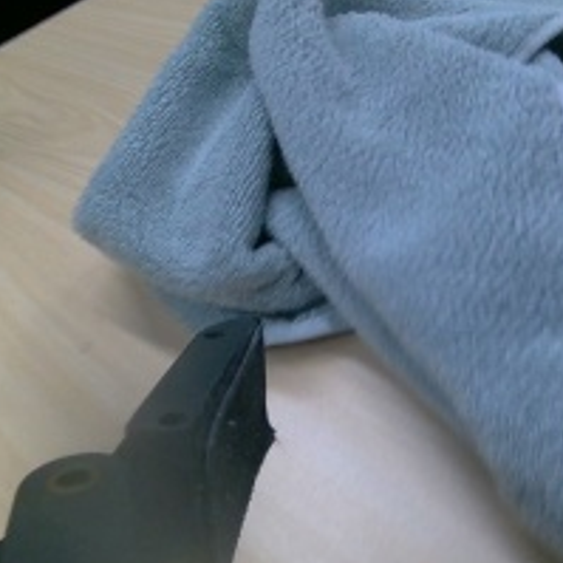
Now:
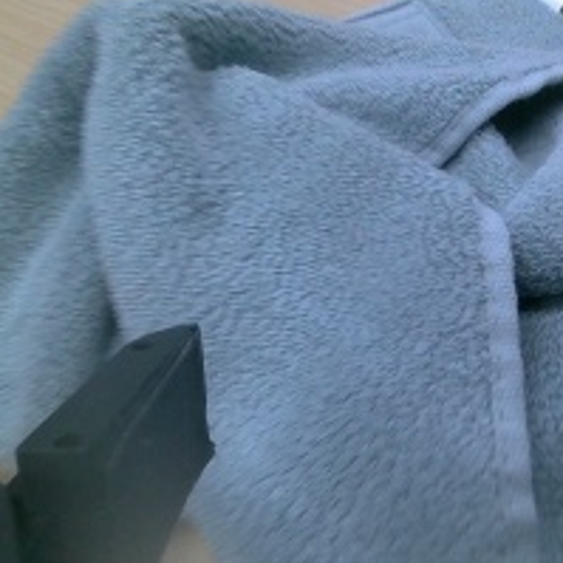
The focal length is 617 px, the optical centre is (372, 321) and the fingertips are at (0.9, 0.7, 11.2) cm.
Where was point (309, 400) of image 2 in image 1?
[441, 205]
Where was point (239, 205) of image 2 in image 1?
[371, 94]
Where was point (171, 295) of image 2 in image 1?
[330, 146]
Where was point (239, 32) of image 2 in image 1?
out of view
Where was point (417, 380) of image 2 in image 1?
[518, 179]
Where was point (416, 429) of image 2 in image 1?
[522, 207]
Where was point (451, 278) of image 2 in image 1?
[540, 117]
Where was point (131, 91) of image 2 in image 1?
[290, 15]
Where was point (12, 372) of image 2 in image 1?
[192, 223]
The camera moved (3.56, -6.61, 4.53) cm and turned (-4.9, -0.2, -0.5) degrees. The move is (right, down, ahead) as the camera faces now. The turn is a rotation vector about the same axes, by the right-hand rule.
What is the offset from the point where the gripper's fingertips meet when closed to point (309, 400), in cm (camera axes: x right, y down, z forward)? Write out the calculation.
Match in image 1: (441, 205)
Lens distortion: small
With the camera's turn undone = (441, 205) rotated by (4.9, 0.2, 0.5) degrees = (446, 150)
Shift in y = 150 - 400 = -250 px
Pixels from centre = 150 - 321 = -171 px
Depth = (focal length · move down - pixels from centre · move ahead) / shift = (617 · (-6.61) - (-171) · 4.53) / (-250) = (-4078.37 - (-774.63)) / (-250) = -3303.74 / (-250) = 13.2 cm
Right of the camera = (x - centre x) · depth / focal length = (309 - 372) · 13.2 / 617 = -1.3 cm
Down from the camera = (y - centre y) · depth / focal length = (400 - 321) · 13.2 / 617 = 1.7 cm
Offset = (right, down, depth) - fingertips = (-1.3, 1.7, 13.2) - (0.9, 0.7, 11.2) = (-2.2, 1.0, 2.0) cm
Would the fingertips close on that exact spot? no
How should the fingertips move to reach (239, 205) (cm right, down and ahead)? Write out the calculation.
Match in image 1: (371, 94)
Lens distortion: small
With the camera's turn undone = (371, 94) rotated by (4.9, 0.2, 0.5) degrees = (375, 32)
Shift in y = 32 - 205 = -173 px
Pixels from centre = 32 - 321 = -289 px
Depth = (focal length · move down - pixels from centre · move ahead) / shift = (617 · (-6.61) - (-289) · 4.53) / (-173) = (-4078.37 - (-1309.17)) / (-173) = -2769.2 / (-173) = 16.0 cm
Right of the camera = (x - centre x) · depth / focal length = (239 - 372) · 16.0 / 617 = -3.4 cm
Down from the camera = (y - centre y) · depth / focal length = (205 - 321) · 16.0 / 617 = -3.0 cm
Offset = (right, down, depth) - fingertips = (-3.4, -3.0, 16.0) - (0.9, 0.7, 11.2) = (-4.3, -3.7, 4.8) cm
Would the fingertips close on that exact spot? no
